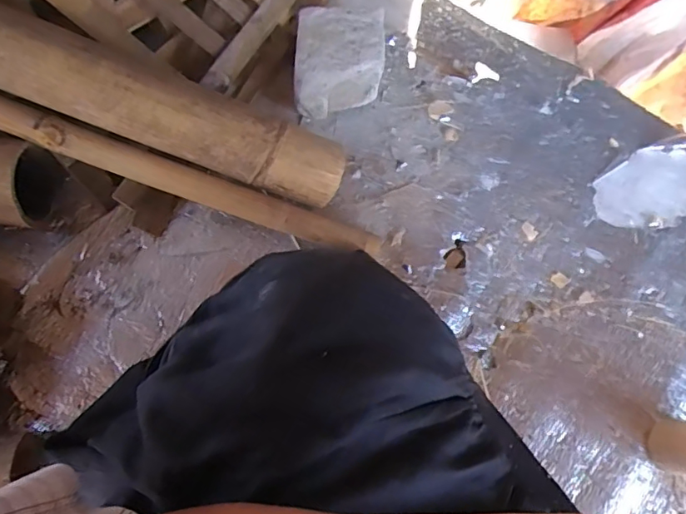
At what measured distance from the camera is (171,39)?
0.665m

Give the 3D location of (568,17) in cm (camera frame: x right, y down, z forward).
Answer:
(53.1, -56.8, 126.0)

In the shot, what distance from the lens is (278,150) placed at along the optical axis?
22.74 inches

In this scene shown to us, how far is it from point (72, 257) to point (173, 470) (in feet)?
1.116

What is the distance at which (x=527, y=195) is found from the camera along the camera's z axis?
2.262 feet

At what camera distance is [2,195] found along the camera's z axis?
22.74 inches

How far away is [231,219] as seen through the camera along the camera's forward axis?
64.5 centimetres

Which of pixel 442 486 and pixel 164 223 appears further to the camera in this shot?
pixel 164 223

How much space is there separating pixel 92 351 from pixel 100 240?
5.49 inches

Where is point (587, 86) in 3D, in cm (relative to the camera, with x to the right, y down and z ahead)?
(34.7, -24.4, 76.0)

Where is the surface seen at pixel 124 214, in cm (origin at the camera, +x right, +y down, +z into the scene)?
(-28.0, -5.4, 63.2)

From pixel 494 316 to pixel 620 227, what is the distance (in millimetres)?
206

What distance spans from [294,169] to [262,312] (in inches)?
7.61

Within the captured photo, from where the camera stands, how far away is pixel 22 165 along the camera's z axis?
1.833 ft

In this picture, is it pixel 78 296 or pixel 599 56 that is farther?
pixel 599 56

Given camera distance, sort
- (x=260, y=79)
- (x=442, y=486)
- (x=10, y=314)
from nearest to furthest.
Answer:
1. (x=442, y=486)
2. (x=10, y=314)
3. (x=260, y=79)

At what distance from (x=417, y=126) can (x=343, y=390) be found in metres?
0.421

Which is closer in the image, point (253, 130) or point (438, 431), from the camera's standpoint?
point (438, 431)

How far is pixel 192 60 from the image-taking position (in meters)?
0.673

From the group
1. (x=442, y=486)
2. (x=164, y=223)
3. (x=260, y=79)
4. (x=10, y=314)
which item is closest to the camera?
(x=442, y=486)

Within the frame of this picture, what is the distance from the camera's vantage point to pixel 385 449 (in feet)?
1.437

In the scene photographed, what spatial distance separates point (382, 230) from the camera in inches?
25.96

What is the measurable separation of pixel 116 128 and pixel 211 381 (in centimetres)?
30.8
